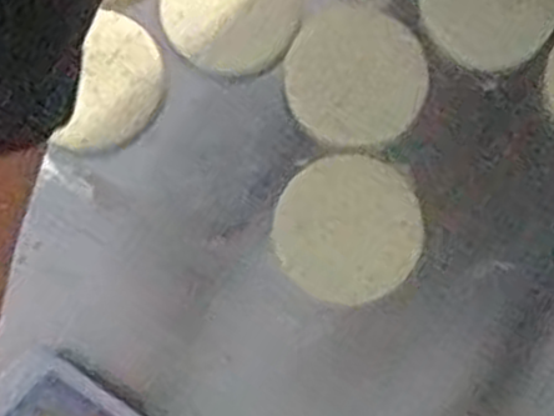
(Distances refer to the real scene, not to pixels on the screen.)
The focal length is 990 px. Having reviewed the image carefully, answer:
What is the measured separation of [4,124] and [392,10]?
375mm

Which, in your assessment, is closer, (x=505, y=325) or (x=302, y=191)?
(x=302, y=191)

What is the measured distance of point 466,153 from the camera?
0.686 metres

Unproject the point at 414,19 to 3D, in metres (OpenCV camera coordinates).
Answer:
(0.099, -0.135, 0.700)

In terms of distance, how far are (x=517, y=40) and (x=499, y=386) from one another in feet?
1.435

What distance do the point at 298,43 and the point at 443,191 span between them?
0.145 meters

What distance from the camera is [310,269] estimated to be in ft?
2.181

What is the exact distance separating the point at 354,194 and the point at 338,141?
3.9cm

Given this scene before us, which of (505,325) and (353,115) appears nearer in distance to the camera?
(353,115)

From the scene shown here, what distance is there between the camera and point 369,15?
69.6cm

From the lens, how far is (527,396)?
0.982 m

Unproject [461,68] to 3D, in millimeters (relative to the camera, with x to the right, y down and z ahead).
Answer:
(131, -100, 696)

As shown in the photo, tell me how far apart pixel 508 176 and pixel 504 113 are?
4.5cm

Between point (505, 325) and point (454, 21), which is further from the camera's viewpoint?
point (505, 325)

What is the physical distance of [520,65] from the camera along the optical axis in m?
0.693

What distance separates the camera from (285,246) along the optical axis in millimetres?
672

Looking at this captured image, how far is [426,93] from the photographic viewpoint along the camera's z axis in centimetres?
69.2

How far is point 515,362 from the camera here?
1014 millimetres

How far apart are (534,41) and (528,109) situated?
51 millimetres

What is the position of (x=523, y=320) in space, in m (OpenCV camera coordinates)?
(0.262, 0.119, 1.044)

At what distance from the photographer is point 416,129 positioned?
68.8 cm
